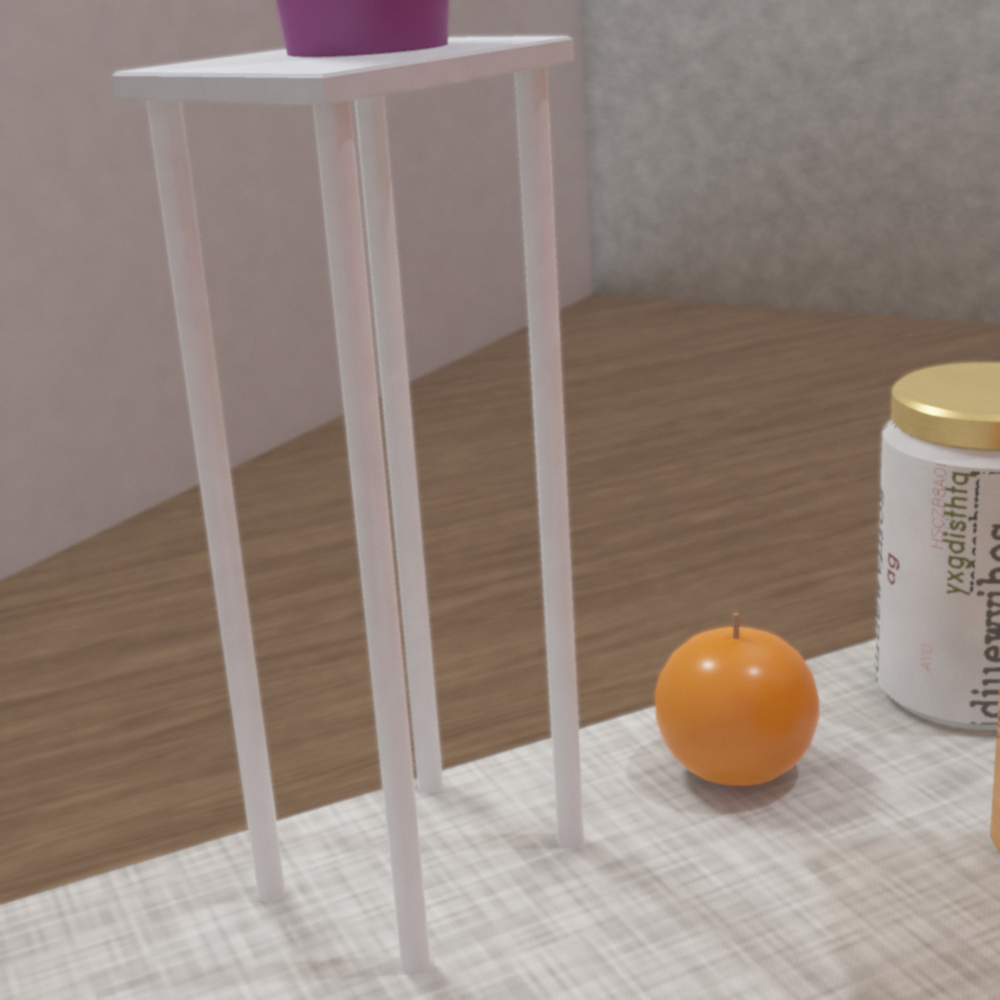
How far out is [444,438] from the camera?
331.5 centimetres

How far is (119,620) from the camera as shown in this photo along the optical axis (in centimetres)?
251.3

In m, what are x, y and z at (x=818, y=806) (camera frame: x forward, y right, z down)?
(0.578, 0.122, 0.118)

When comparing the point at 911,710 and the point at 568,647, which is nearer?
the point at 568,647

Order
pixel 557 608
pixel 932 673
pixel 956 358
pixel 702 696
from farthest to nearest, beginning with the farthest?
pixel 956 358, pixel 932 673, pixel 702 696, pixel 557 608

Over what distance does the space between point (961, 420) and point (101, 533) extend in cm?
250.5

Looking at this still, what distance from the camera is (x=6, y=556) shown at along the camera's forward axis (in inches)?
106.83

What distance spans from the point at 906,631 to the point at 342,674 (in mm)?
1717

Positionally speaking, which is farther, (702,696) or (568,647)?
(702,696)

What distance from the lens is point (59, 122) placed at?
8.812ft

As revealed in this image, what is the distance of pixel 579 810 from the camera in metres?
0.558

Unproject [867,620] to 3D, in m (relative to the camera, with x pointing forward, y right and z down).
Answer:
(2.341, 0.572, 0.187)

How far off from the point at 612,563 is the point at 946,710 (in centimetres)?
199.1

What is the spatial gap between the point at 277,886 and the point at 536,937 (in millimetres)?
97

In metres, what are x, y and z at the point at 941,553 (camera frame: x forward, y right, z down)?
(0.598, 0.175, 0.021)

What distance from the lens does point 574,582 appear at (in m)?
2.545

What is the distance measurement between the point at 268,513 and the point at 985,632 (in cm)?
243.0

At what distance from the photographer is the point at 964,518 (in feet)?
1.929

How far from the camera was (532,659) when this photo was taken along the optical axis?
2286mm

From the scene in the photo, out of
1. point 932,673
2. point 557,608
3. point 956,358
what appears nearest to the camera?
point 557,608

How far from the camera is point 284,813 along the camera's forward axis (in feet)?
6.309

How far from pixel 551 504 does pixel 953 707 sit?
0.707ft

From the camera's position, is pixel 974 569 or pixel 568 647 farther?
pixel 974 569
